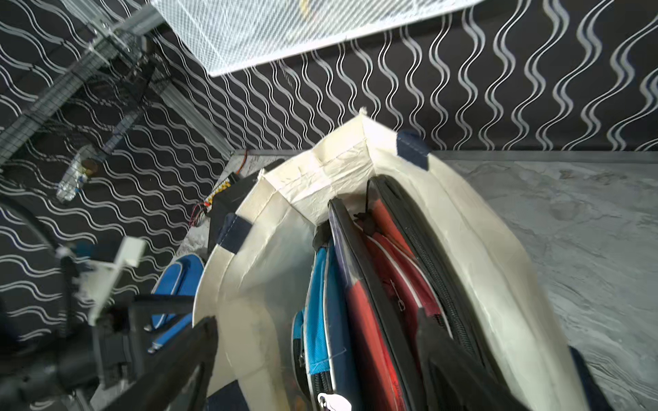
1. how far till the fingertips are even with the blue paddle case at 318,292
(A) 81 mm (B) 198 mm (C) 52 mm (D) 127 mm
(D)
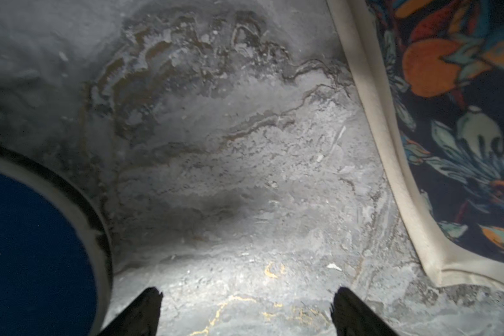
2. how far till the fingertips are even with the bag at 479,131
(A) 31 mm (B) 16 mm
(A)
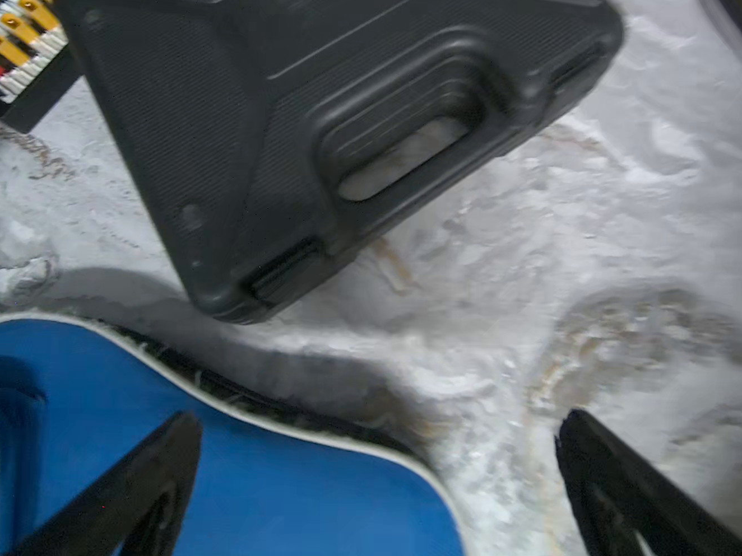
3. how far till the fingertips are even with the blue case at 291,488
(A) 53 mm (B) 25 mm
(B)
